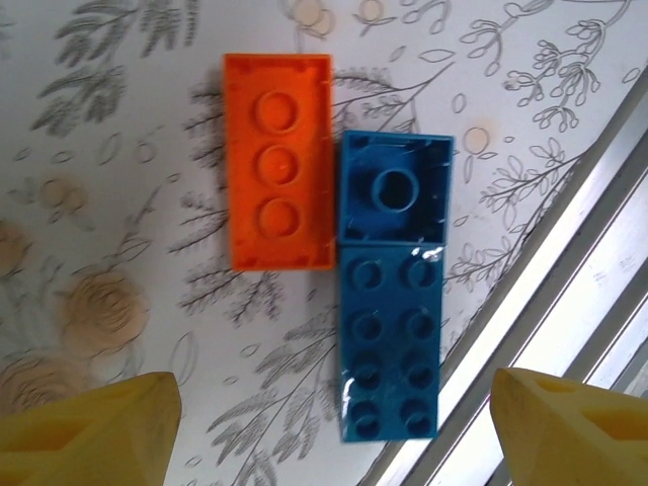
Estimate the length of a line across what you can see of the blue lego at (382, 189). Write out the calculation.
True span ≈ 3.1 cm
Edges: (342, 187), (449, 193)
Span in the image = √((449 - 342)² + (193 - 187)²) = 107 px
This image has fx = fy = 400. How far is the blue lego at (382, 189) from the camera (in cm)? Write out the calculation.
Depth = focal length · true span / span in the image = 400 · 3.1 / 107 = 11.6 cm
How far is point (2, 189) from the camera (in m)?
0.126
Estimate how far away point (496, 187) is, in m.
0.136
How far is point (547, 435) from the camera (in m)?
0.071
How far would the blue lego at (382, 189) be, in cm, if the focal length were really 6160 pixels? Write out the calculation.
Depth = focal length · true span / span in the image = 6160 · 3.1 / 107 = 178.5 cm
